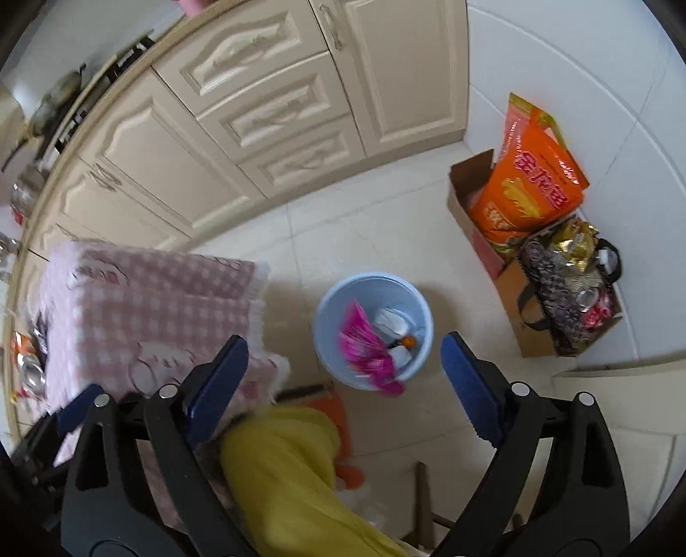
From where the picture was taken, the spot at pixel (224, 307) is about 13.1 inches away.
Along the camera's viewing axis, the round pale-blue plastic bin at (326, 313) is 22.5 inches out.
Measured in 3D, the distance from the round pale-blue plastic bin at (326, 313) to the spot at pixel (151, 253) is 14.9 inches.
The spot at pixel (393, 79) has a depth from the camera of 24.4 inches.
The distance from the camera to the spot at pixel (233, 456) is 9.9 inches.
From the viewpoint of this photo, the spot at pixel (362, 258) is 34.0 inches away.
Looking through the camera, the spot at pixel (139, 394) is about 6.2 inches away.
